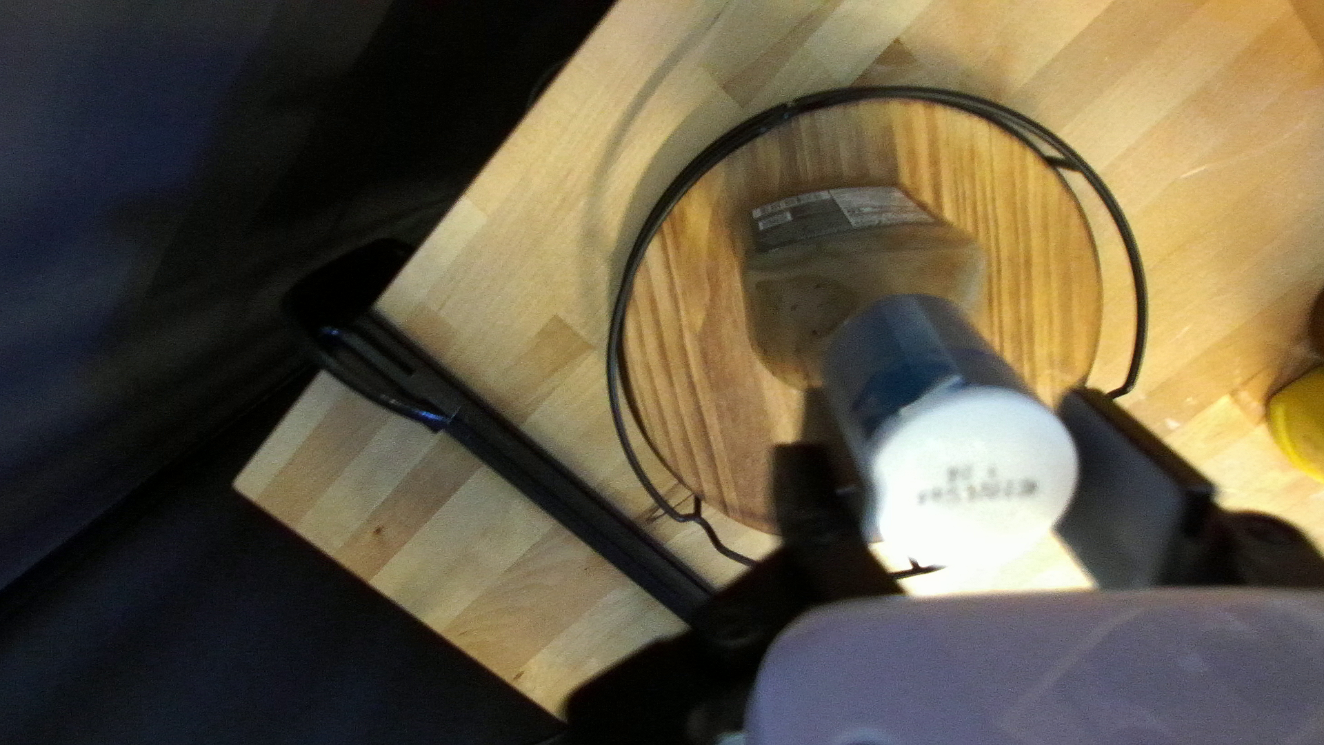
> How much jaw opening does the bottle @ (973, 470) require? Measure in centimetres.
About 6.0 cm across.
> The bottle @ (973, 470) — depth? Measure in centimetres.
13.7 cm from the camera.
